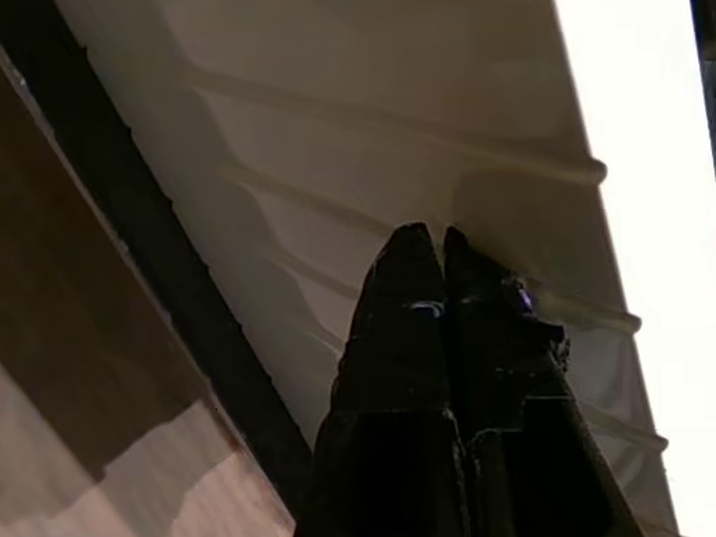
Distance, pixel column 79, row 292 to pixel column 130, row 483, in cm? The distance is about 13.6 centimetres.
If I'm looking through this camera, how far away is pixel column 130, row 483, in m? 0.564 metres.
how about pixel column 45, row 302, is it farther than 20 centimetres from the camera Yes.
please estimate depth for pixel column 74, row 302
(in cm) Estimated at 51.1 centimetres.
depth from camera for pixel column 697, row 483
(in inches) The camera is 5.5 inches from pixel column 697, row 483.
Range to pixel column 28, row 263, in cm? I'd estimate 49.0 centimetres.
